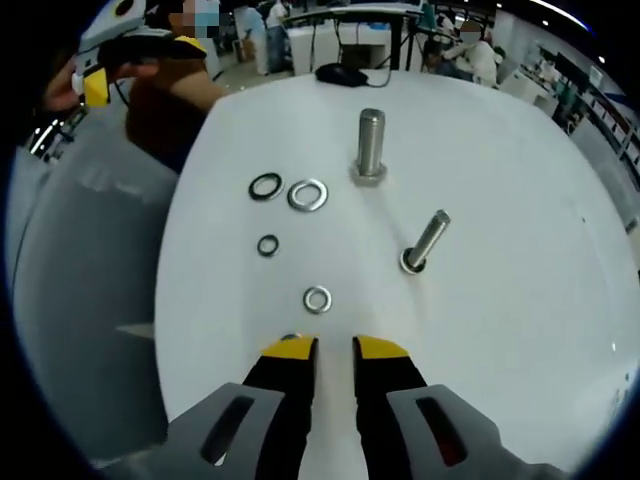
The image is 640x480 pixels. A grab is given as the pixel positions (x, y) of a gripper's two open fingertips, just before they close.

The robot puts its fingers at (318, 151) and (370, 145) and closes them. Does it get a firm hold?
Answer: No

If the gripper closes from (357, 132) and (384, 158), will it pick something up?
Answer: Yes

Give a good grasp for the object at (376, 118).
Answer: [[338, 140], [403, 150]]

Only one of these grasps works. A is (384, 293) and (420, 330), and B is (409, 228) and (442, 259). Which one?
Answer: B

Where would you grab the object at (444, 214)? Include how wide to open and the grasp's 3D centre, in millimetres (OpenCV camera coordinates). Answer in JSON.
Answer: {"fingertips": [[404, 229], [445, 259]], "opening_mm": 32, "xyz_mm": [59, 0, 119]}

